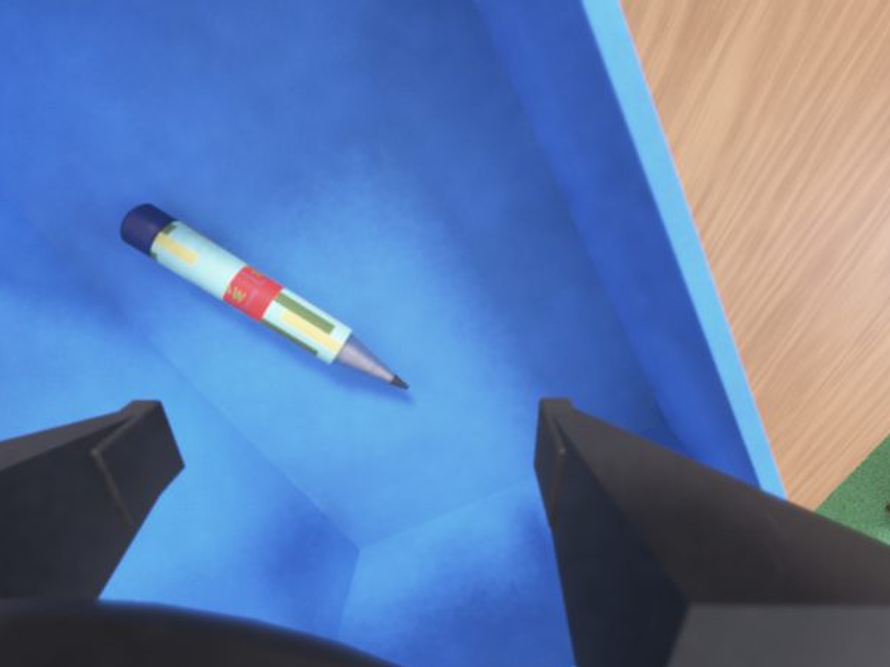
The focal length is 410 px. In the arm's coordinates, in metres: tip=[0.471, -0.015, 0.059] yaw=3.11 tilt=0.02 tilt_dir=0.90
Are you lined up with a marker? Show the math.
Marker: at (248, 290)
Going straight down, the gripper lands at: (395, 325)
Offset right in the image ≈ -0.044 m
Offset up in the image ≈ 0.018 m
Image right, in the arm's axes = (cos(yaw), sin(yaw)) = (cos(3.11), sin(3.11)) = (-1.000, 0.032)
Image up, in the arm's axes = (-sin(yaw), cos(yaw)) = (-0.032, -1.000)
Move = offset right * image right + offset up * image up = -0.044 * (-1.000, 0.032) + 0.018 * (-0.032, -1.000) = (0.043, -0.019) m
New position = tip + move = (0.471, -0.015) + (0.043, -0.019) = (0.514, -0.034) m
Length of the move = sqrt(0.043^2 + (-0.019)^2) = 0.047 m
Lined up (within 0.02 m)? 0.047 >= 0.02, so no
